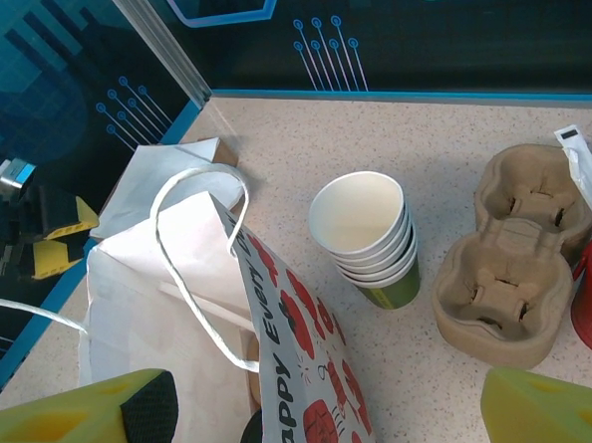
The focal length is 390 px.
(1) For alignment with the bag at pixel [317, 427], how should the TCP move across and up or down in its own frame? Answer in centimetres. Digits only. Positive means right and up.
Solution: [-0.4, -13.2]
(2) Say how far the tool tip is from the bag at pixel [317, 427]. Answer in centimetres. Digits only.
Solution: 16.1
